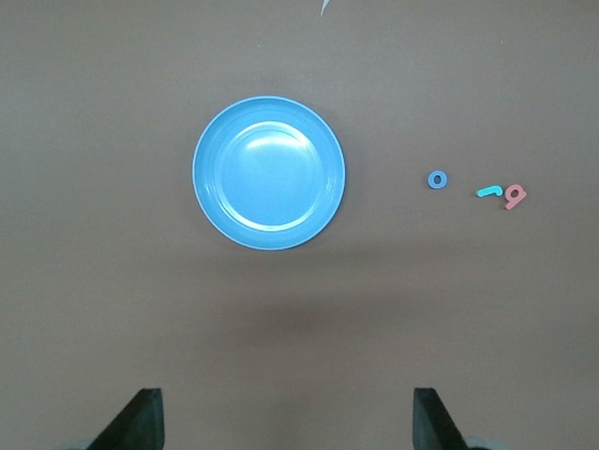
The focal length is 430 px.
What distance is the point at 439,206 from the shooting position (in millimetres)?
573

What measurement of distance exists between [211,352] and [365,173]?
336 millimetres

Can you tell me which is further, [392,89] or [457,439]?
[392,89]

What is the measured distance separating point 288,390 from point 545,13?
24.23 inches

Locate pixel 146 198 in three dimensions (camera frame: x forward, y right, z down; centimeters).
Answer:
(58.7, -20.8, -3.5)

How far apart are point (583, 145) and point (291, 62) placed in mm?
402

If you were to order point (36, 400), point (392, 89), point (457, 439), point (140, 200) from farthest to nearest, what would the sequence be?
point (36, 400) → point (140, 200) → point (392, 89) → point (457, 439)

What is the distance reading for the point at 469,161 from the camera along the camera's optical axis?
562 millimetres

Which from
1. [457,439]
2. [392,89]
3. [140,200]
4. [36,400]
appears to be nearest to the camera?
[457,439]

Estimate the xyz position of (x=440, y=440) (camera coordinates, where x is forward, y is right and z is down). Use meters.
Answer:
(0.112, 0.039, 0.059)

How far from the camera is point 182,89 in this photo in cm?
56.3

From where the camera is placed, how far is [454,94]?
0.549 meters

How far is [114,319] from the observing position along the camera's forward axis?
2.019 feet

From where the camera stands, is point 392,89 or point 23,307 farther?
point 23,307

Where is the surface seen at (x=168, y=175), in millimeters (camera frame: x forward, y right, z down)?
(581, -177, -66)

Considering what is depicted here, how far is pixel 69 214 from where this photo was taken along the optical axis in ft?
1.951

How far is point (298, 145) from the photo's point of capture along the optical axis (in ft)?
1.848

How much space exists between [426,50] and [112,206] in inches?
18.35

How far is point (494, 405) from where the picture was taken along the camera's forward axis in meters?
0.613

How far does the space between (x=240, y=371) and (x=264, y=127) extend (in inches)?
13.77

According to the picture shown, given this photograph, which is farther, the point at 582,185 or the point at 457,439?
the point at 582,185

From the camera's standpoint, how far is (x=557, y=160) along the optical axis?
1.825 ft

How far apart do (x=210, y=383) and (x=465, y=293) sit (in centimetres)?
39.3
